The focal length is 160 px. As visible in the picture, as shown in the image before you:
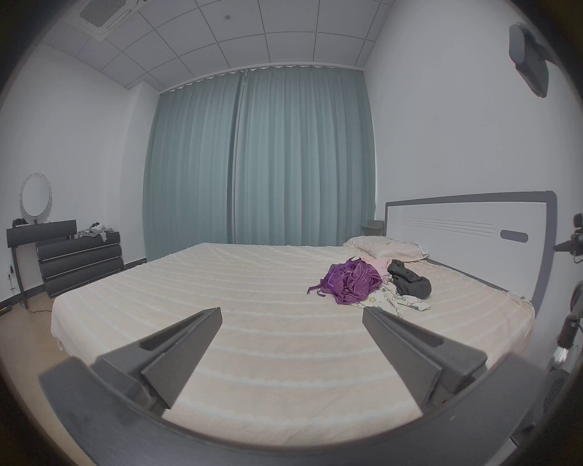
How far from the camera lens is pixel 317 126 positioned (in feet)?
5.516

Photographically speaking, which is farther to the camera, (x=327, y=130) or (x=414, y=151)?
(x=327, y=130)

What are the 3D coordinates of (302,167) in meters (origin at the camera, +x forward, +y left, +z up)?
(1.740, -0.135, 0.759)

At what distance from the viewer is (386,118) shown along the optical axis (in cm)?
131.8

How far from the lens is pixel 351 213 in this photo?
185.5cm

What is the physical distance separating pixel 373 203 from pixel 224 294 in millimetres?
1900

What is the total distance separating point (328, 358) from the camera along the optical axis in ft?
0.952

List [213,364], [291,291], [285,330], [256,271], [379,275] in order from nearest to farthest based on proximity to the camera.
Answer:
[213,364]
[285,330]
[379,275]
[291,291]
[256,271]

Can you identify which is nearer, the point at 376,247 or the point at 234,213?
the point at 376,247

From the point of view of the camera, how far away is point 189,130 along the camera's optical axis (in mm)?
1717

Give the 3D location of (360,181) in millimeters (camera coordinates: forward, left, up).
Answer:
(1790, -864, 629)

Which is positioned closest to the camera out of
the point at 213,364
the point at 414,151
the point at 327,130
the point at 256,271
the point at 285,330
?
the point at 213,364

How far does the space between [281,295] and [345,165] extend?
5.622 feet

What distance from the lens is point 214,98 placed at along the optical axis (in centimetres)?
166.6

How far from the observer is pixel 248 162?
5.749ft

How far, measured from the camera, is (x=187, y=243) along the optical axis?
186.5 centimetres

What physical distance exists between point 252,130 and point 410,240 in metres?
2.061

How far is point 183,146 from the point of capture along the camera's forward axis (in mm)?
1741

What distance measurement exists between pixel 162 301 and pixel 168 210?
1.912m

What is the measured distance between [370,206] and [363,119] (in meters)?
1.158

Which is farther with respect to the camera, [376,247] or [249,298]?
[376,247]

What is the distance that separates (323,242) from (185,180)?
1.935 meters

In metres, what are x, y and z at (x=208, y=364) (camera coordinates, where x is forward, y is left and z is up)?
(0.248, 0.173, -0.279)
